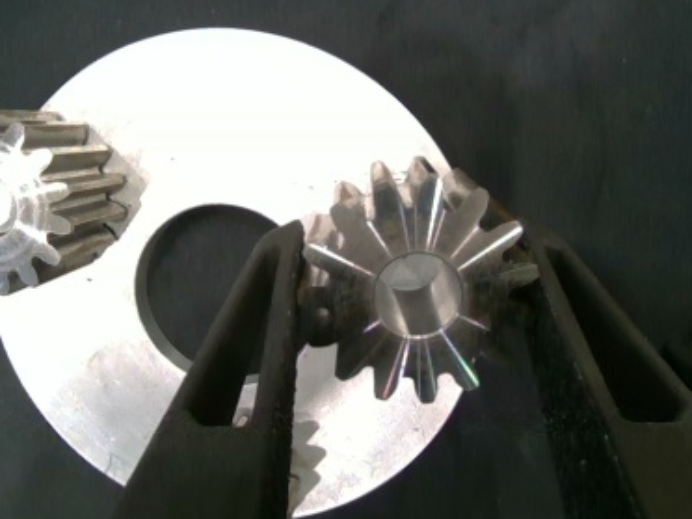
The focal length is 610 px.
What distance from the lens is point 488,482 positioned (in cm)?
17.6

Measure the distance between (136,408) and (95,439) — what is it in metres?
0.02

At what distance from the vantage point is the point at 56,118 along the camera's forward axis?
0.16 metres

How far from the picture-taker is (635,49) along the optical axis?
148 mm

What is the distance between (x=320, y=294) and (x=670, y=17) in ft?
0.37

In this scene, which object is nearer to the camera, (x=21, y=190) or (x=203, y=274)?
(x=21, y=190)

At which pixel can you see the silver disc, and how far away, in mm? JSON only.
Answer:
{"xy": [119, 436], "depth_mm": 174}

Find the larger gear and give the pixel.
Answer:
(413, 287)

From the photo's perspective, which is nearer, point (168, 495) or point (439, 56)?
point (168, 495)

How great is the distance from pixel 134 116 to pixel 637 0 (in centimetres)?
12.9

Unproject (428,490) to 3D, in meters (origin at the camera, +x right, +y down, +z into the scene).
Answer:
(0.025, 0.069, 0.178)

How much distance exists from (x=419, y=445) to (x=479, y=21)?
114 millimetres

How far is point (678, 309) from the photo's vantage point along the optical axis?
0.16 m

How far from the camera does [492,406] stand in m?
0.17

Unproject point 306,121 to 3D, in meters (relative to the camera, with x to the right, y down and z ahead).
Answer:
(-0.010, -0.035, 0.153)

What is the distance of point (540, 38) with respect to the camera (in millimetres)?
150

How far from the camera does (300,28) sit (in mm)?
156

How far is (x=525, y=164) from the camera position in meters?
0.16

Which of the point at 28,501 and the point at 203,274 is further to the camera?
the point at 28,501
